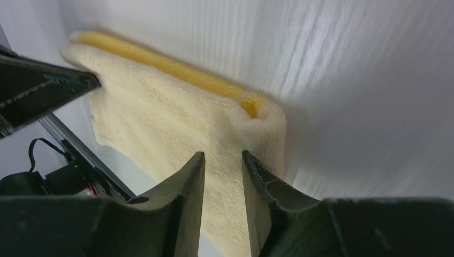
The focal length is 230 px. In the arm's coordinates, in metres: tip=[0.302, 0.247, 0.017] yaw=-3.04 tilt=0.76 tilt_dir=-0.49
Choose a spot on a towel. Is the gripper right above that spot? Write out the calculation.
Towel: at (171, 112)
Going straight down, the gripper lands at: (226, 153)
Error right in the image ≈ -0.051 m
Error up in the image ≈ 0.015 m
Image right, in the arm's axes = (cos(yaw), sin(yaw)) = (cos(-3.04), sin(-3.04)) = (-0.995, -0.101)
Image up, in the arm's axes = (-sin(yaw), cos(yaw)) = (0.101, -0.995)
Move = error right × image right + error up × image up = -0.051 × (-0.995, -0.101) + 0.015 × (0.101, -0.995) = (0.052, -0.010) m
Goal = tip + move = (0.302, 0.247) + (0.052, -0.010) = (0.354, 0.237) m
Distance to move = √(0.052² + (-0.010)²) = 0.053 m
Lined up (within 0.02 m)? 0.053 ≥ 0.02, so no
